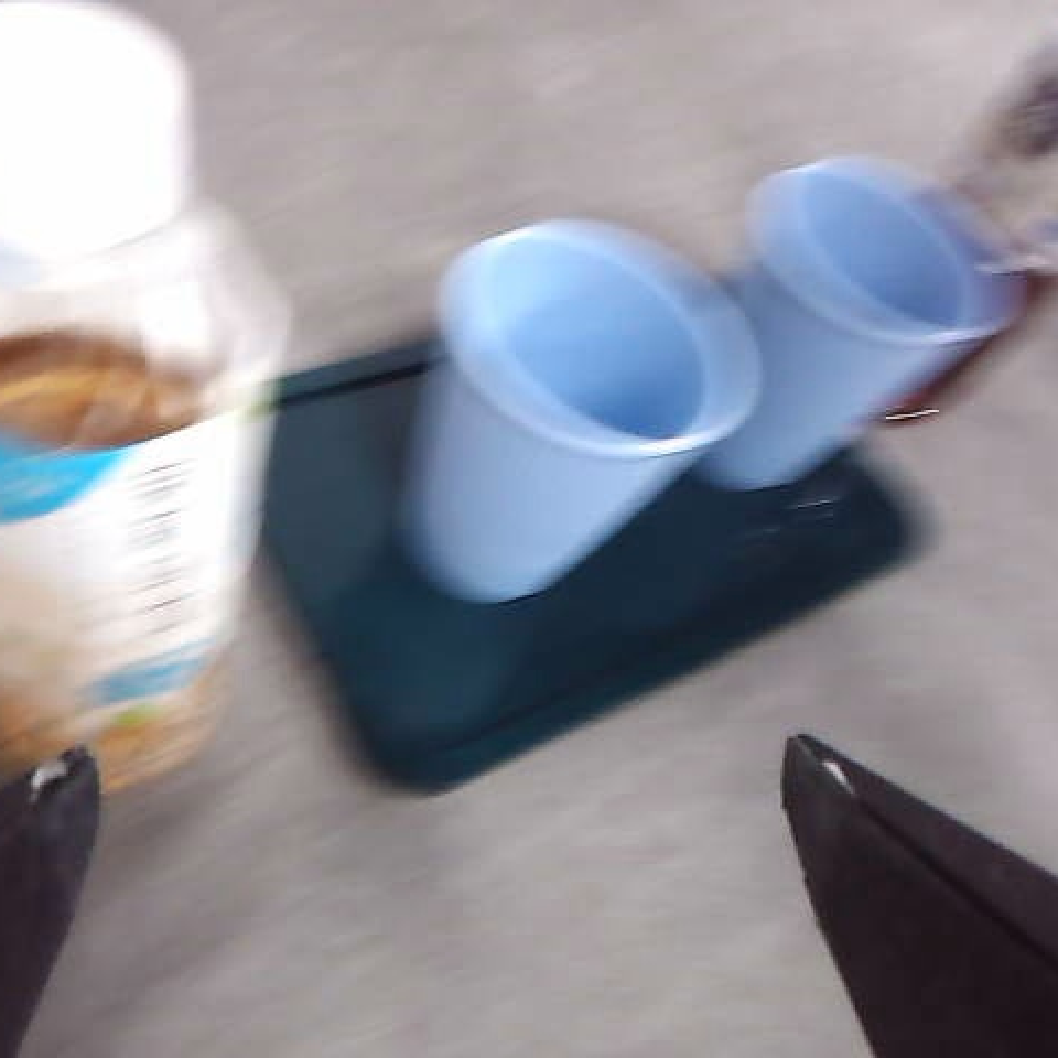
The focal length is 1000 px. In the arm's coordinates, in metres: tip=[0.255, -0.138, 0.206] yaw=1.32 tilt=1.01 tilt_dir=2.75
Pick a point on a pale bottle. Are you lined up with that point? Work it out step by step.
Pale bottle: pixel (76, 441)
Spot straight below the gripper: (300, 1047)
Error right in the picture ≈ -0.056 m
Error up in the picture ≈ 0.052 m
Picture right, in the arm's axes = (cos(yaw), sin(yaw)) = (cos(1.32), sin(1.32)) = (0.248, 0.969)
Picture up, in the arm's axes = (-sin(yaw), cos(yaw)) = (-0.969, 0.248)
Move = error right · picture right + error up · picture up = -0.056 · (0.248, 0.969) + 0.052 · (-0.969, 0.248) = (-0.064, -0.041) m
Goal = tip + move = (0.255, -0.138) + (-0.064, -0.041) = (0.191, -0.179) m
Distance to move = √((-0.064)² + (-0.041)²) = 0.076 m
Lined up (within 0.02 m)? 0.076 ≥ 0.02, so no
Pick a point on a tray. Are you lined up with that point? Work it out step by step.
Tray: pixel (560, 642)
Spot straight below the gripper: (300, 1047)
Error right in the picture ≈ 0.081 m
Error up in the picture ≈ 0.129 m
Picture right, in the arm's axes = (cos(yaw), sin(yaw)) = (cos(1.32), sin(1.32)) = (0.248, 0.969)
Picture up, in the arm's axes = (-sin(yaw), cos(yaw)) = (-0.969, 0.248)
Move = error right · picture right + error up · picture up = 0.081 · (0.248, 0.969) + 0.129 · (-0.969, 0.248) = (-0.105, 0.110) m
Goal = tip + move = (0.255, -0.138) + (-0.105, 0.110) = (0.150, -0.028) m
Distance to move = √((-0.105)² + 0.110²) = 0.152 m
Lined up (within 0.02 m)? 0.152 ≥ 0.02, so no
